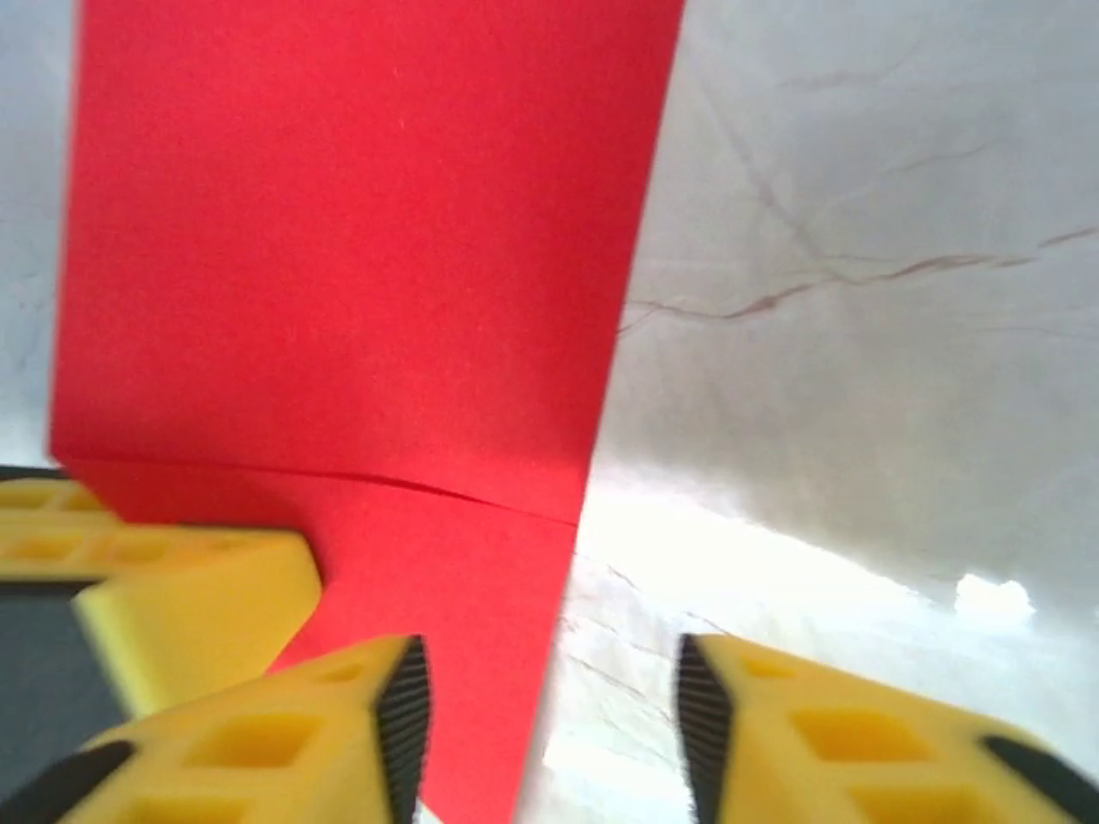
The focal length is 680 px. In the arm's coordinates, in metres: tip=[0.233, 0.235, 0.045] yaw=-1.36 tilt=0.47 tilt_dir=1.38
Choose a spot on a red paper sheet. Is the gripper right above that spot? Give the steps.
Red paper sheet: pixel (464, 574)
Where the gripper would land: (636, 551)
Offset right in the image: about -0.035 m
Offset up in the image: about -0.011 m
Image right, in the arm's axes = (cos(yaw), sin(yaw)) = (cos(-1.36), sin(-1.36)) = (0.209, -0.978)
Image up, in the arm's axes = (-sin(yaw), cos(yaw)) = (0.978, 0.209)
Move = offset right * image right + offset up * image up = -0.035 * (0.209, -0.978) + (-0.011) * (0.978, 0.209) = (-0.018, 0.032) m
Target = tip + move = (0.233, 0.235) + (-0.018, 0.032) = (0.215, 0.267) m
Length of the move = sqrt((-0.018)^2 + 0.032^2) = 0.037 m
Lined up (within 0.02 m)? 0.037 >= 0.02, so no
